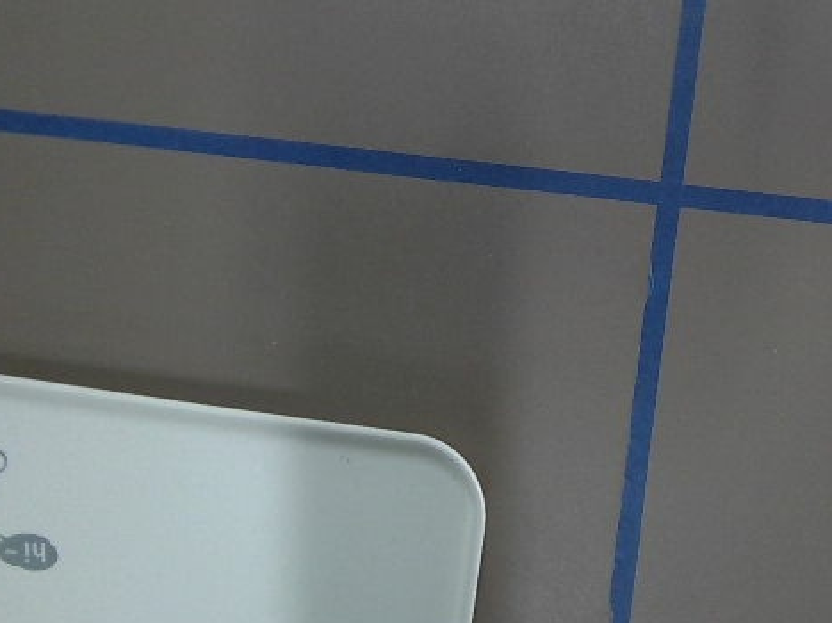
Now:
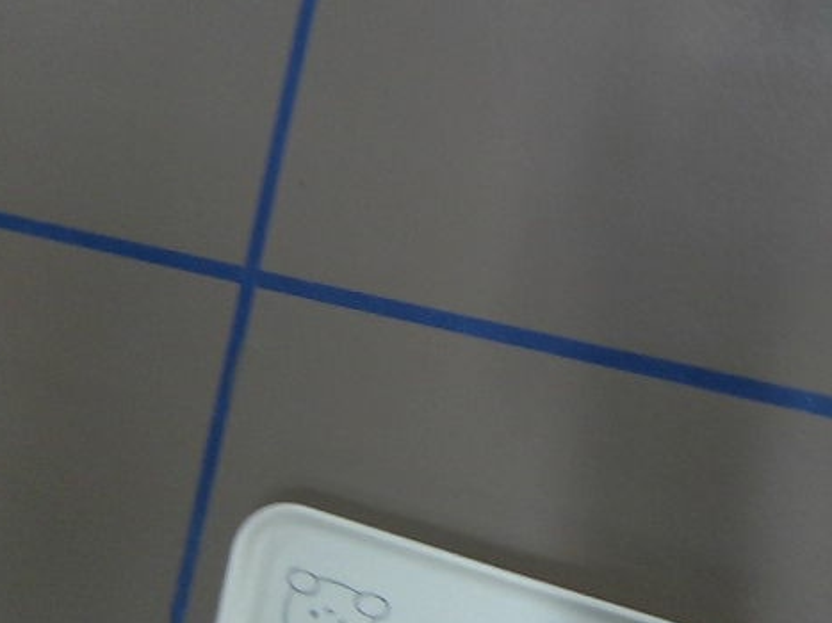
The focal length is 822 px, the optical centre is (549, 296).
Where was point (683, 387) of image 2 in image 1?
[322, 167]
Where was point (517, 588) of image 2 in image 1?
[156, 413]
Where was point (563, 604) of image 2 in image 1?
[210, 422]
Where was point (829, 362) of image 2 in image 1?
[474, 123]
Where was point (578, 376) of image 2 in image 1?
[203, 167]
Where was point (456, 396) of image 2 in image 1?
[63, 206]
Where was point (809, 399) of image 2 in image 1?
[457, 165]
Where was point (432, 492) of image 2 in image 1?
[46, 320]
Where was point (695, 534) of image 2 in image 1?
[349, 326]
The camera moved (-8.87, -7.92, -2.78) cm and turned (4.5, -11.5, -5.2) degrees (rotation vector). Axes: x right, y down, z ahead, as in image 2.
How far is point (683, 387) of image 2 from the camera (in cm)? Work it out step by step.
Match in image 1: (322, 167)
Lens distortion: small
Without the rotation = (322, 167) rotated by (-4.5, 11.5, 5.2) degrees = (503, 224)
Disparity in x = 503 - 683 = -180 px
Pixels from centre = 503 - 549 = -46 px
Depth = (focal length × move right - pixels from centre × move ahead) / disparity = (822 × (-8.87) - (-46) × (-2.78)) / (-180) = (-7291.14 - 127.88) / (-180) = -7419.02 / (-180) = 41.2 cm
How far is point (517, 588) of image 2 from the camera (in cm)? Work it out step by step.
Match in image 1: (156, 413)
Lens distortion: small
Without the rotation = (156, 413) rotated by (-4.5, 11.5, 5.2) degrees = (329, 442)
Disparity in x = 329 - 517 = -188 px
Pixels from centre = 329 - 549 = -220 px
Depth = (focal length × move right - pixels from centre × move ahead) / disparity = (822 × (-8.87) - (-220) × (-2.78)) / (-188) = (-7291.14 - 611.6) / (-188) = -7902.74 / (-188) = 42.0 cm
